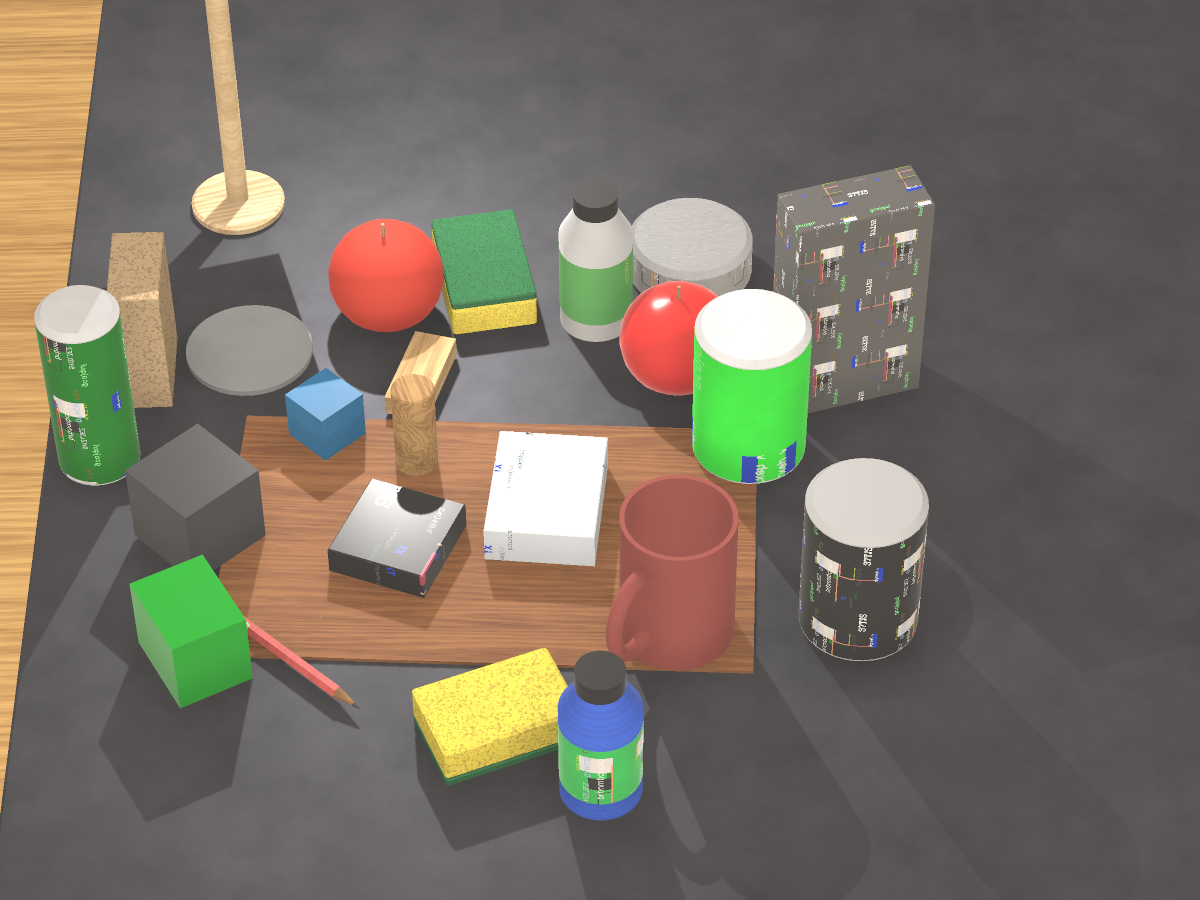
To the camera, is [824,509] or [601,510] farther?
[601,510]

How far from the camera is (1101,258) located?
7.426 feet

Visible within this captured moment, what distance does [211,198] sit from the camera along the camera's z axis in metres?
2.300

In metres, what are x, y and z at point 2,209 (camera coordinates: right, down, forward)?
(-0.600, -0.241, 3.271)

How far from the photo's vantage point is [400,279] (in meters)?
2.164

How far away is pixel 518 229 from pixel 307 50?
289 mm

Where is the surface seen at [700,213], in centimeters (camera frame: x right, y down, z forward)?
(6.9, -16.3, 224.5)

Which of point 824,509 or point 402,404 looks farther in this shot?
point 402,404

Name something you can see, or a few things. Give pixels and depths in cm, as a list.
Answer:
- mug (675,574): 193.2 cm
- sponge (485,272): 221.1 cm

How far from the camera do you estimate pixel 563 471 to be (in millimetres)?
2076

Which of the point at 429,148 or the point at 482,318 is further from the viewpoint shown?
the point at 429,148

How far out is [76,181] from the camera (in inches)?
129.96

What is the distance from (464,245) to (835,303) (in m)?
0.285

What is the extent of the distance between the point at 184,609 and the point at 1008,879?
515 mm

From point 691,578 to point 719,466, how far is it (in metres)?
0.176

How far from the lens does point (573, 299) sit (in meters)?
2.185

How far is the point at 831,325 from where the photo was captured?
82.83 inches

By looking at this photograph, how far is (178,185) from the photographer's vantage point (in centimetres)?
232.3
